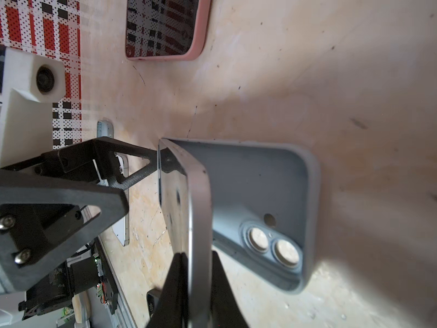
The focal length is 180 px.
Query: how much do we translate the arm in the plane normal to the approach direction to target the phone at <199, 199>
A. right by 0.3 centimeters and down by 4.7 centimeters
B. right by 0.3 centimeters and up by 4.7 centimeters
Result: B
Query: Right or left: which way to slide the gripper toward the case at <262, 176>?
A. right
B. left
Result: A
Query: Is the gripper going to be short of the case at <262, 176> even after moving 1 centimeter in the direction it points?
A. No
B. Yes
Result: B
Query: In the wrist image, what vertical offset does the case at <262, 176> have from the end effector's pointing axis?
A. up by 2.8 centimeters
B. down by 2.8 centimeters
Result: A
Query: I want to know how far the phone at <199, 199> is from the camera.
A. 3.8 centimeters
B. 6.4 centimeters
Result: B
